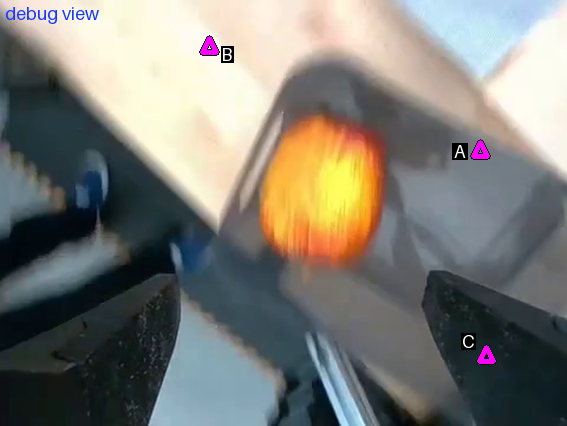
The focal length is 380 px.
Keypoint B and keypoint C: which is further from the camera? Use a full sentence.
Ranking keypoint B and keypoint C by depth, the farther comes out as keypoint B.
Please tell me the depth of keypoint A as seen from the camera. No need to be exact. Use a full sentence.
In this image, the depth of keypoint A is roughly 25 centimetres.
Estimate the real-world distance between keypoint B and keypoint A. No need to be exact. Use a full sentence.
Keypoint B and keypoint A sit about 19 centimetres from each other.
